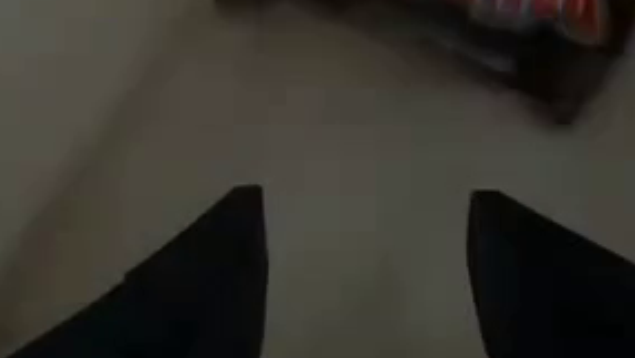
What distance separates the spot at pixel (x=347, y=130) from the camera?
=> 163 millimeters
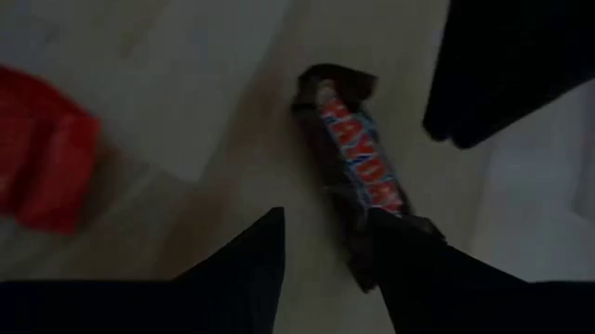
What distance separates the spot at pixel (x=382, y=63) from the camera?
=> 159 millimeters
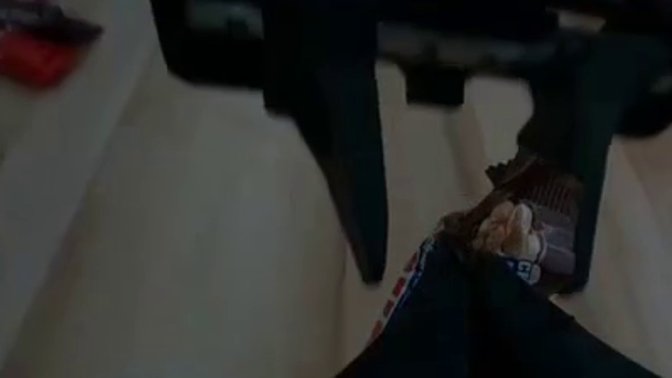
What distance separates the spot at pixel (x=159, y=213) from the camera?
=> 304 millimeters
